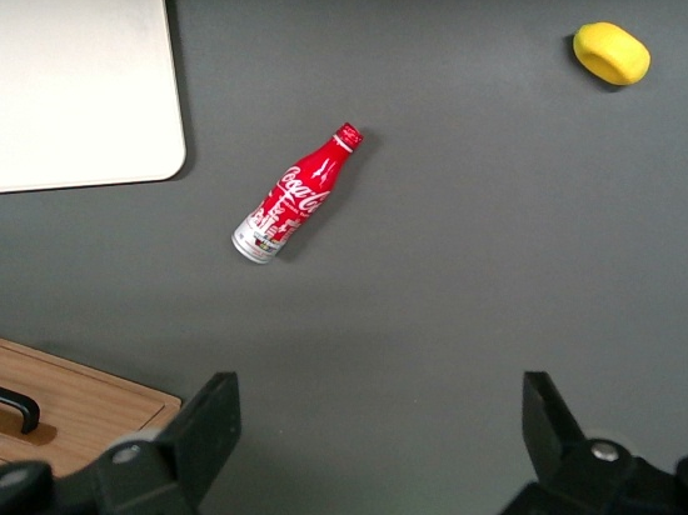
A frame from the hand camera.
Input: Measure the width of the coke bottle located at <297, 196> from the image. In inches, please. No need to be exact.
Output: I'd put it at 2in.
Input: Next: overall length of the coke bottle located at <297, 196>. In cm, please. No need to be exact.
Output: 19cm, roughly.
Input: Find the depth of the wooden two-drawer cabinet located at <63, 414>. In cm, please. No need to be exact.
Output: It's roughly 54cm from the lens.
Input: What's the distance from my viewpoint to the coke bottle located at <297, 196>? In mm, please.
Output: Around 519mm.
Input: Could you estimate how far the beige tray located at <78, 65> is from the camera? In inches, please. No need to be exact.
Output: Depth: 22in.
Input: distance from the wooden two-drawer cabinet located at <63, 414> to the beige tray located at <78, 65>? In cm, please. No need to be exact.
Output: 40cm
